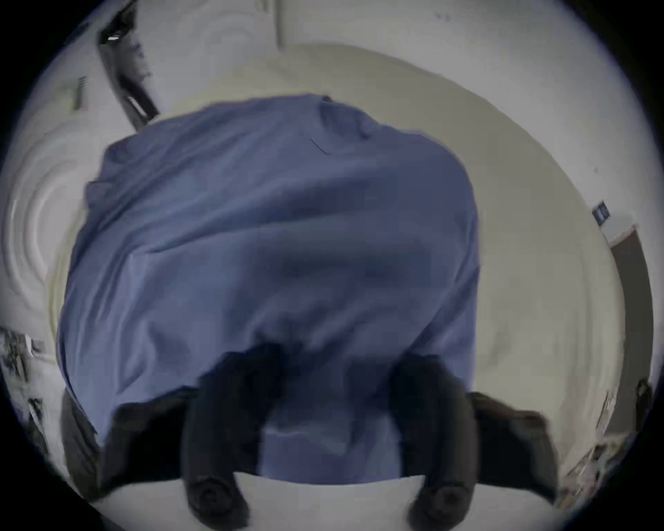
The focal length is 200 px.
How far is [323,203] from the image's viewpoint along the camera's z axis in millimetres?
159

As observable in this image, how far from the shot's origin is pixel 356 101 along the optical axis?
19.3cm

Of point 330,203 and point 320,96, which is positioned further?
point 320,96

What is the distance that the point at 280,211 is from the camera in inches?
6.27

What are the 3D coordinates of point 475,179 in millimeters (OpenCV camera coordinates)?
(157, -96, 166)

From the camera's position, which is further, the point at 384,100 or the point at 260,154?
the point at 384,100

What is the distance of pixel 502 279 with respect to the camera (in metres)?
0.129

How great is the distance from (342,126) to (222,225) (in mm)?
166

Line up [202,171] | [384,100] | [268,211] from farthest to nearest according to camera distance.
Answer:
[384,100], [202,171], [268,211]

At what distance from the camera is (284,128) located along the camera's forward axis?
0.621 feet

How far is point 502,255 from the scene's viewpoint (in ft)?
0.448

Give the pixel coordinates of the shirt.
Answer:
[273, 229]

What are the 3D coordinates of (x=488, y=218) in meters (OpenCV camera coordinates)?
(0.153, -0.047, 0.149)

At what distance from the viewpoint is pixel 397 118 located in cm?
18.7

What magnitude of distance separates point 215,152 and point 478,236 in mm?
294

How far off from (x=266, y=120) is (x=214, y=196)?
12.1cm

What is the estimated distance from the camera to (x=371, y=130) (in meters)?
0.181

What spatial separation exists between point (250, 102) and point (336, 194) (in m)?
0.205
